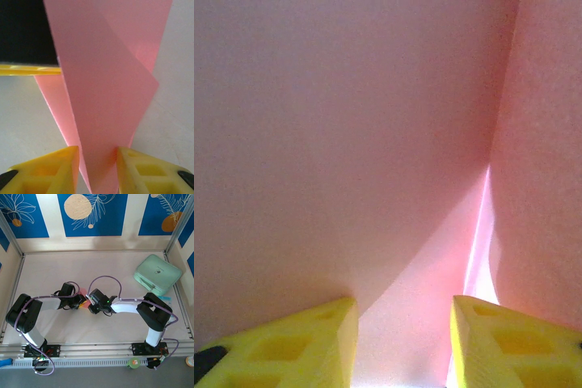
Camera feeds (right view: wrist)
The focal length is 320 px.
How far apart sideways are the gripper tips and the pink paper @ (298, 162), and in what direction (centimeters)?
2.1 to the left
